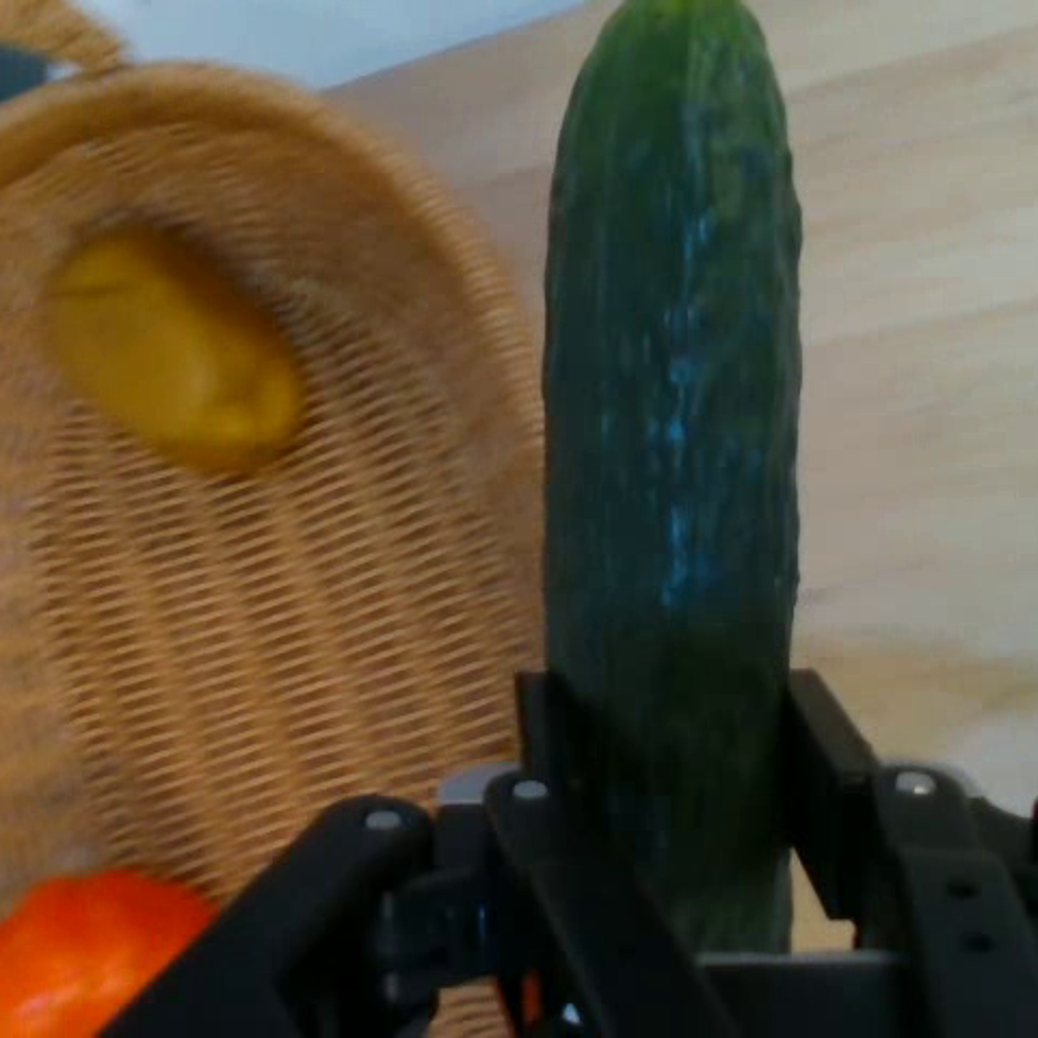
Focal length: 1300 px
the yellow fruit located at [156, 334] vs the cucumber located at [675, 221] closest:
cucumber
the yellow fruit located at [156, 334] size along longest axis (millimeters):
87
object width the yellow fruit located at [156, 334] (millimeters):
56
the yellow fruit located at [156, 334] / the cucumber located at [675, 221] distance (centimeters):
25.9
